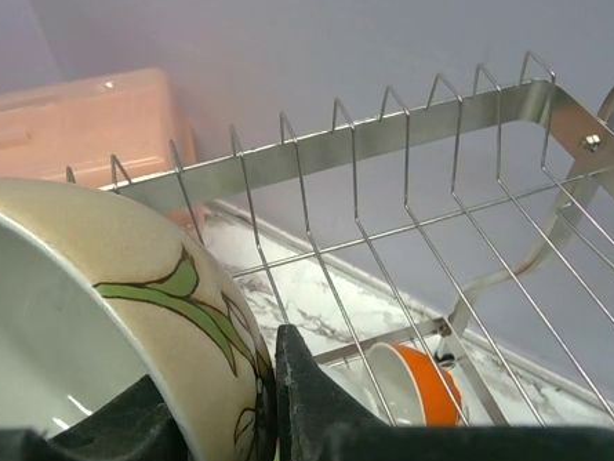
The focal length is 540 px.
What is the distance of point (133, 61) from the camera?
0.72 m

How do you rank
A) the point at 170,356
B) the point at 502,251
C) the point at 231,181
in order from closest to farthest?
the point at 170,356 → the point at 231,181 → the point at 502,251

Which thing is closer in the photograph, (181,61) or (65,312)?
(65,312)

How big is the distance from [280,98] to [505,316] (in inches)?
13.60

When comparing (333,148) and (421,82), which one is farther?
(421,82)

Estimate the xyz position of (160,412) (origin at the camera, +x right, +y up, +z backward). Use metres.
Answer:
(-0.023, -0.029, -0.083)

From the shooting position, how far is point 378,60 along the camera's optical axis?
19.61 inches

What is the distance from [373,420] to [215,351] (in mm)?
30

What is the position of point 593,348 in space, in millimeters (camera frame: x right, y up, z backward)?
(292, -121, -562)

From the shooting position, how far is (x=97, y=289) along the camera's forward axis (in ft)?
0.27

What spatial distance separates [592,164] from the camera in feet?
1.03

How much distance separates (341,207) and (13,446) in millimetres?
631

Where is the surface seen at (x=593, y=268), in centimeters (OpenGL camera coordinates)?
(25.8, -3.5, -50.0)

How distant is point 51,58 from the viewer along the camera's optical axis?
83.5cm

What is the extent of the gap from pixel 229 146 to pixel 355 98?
228 millimetres

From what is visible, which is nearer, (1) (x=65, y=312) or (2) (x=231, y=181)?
(1) (x=65, y=312)

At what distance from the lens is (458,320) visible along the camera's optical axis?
55.4cm

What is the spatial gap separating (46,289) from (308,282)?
0.56 m

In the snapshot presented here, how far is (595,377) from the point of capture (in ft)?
1.92

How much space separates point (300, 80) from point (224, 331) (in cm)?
49.8

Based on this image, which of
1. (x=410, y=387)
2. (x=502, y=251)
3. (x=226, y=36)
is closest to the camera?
(x=410, y=387)

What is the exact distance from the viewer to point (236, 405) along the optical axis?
9.3cm

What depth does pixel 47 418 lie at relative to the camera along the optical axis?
0.16 metres
